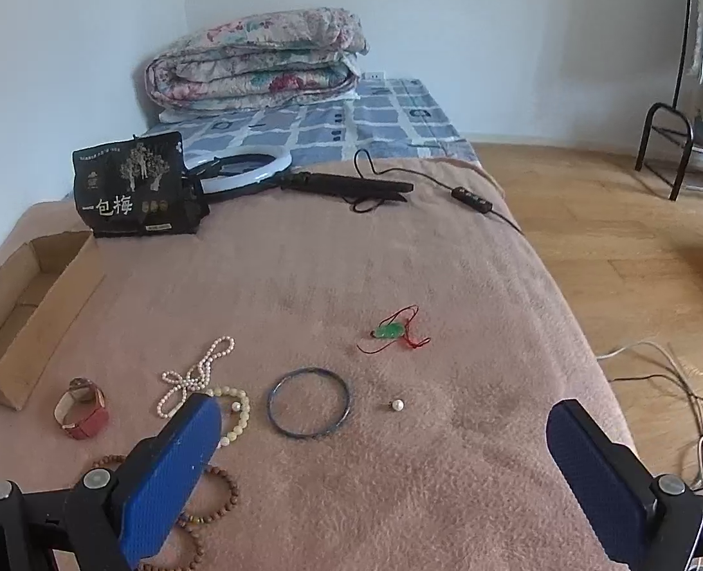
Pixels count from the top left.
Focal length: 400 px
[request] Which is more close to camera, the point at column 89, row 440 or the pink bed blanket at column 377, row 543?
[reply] the pink bed blanket at column 377, row 543
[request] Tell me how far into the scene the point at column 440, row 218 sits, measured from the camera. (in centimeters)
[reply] 54.3 cm
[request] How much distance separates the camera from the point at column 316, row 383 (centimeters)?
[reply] 33.7 cm
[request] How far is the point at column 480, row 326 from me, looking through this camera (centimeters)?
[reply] 37.5 cm
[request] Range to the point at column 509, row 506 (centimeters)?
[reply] 23.3 cm
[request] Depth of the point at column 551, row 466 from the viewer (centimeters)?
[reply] 25.1 cm
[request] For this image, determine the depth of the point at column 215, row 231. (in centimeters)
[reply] 55.5 cm
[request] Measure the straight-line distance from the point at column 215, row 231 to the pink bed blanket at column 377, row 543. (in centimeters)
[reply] 46.8 cm
